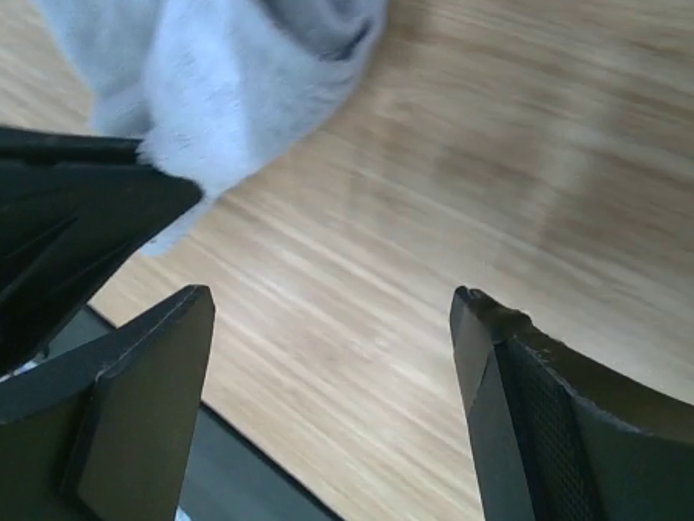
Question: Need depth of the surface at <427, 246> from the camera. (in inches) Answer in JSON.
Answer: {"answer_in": 6.8}

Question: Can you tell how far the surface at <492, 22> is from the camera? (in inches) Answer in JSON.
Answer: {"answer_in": 5.3}

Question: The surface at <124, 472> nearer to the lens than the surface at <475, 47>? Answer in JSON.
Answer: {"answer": true}

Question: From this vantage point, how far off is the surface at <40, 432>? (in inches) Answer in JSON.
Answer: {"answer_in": 2.7}

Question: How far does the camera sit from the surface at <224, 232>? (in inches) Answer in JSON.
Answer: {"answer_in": 9.3}

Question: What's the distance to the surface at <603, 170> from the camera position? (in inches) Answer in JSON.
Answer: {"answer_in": 5.2}

